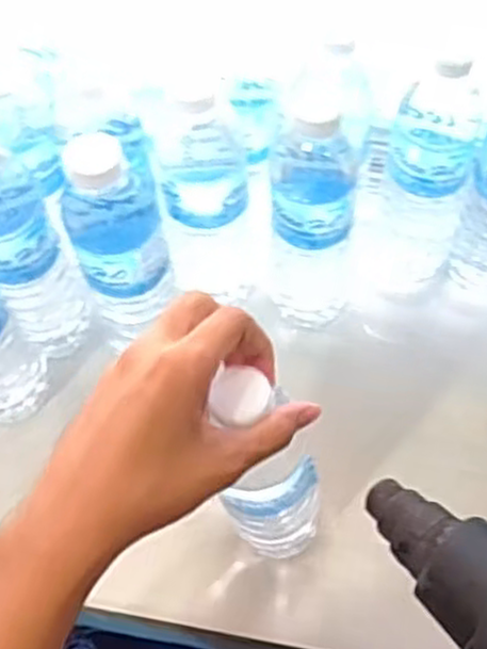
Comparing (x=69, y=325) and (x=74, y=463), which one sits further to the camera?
(x=69, y=325)

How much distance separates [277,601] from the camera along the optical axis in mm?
538

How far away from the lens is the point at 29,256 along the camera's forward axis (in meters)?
0.54

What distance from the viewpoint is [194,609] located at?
0.54m

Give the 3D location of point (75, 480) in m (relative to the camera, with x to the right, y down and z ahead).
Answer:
(-0.071, 0.066, 0.345)

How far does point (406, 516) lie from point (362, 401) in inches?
8.66

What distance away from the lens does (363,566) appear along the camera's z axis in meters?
0.54

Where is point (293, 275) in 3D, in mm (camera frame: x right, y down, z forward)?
(41, -39, 668)

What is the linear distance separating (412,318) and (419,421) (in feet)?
0.28

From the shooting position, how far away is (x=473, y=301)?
2.127 feet

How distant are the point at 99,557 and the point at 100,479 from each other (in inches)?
1.34

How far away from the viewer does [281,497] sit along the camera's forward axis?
44.7 centimetres

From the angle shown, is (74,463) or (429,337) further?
(429,337)

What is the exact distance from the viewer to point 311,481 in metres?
0.46

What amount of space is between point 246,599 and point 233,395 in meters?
0.21

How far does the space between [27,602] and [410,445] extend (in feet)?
1.12

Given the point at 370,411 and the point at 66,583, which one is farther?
the point at 370,411

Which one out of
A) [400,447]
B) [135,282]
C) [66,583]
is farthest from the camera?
[400,447]

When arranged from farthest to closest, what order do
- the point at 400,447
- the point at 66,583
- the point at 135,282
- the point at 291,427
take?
1. the point at 400,447
2. the point at 135,282
3. the point at 291,427
4. the point at 66,583

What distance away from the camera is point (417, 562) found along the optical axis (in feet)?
1.27

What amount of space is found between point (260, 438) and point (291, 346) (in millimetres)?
268

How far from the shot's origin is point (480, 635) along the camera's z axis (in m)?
0.35

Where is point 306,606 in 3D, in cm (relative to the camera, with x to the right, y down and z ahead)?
(4.2, 19.0, 53.3)
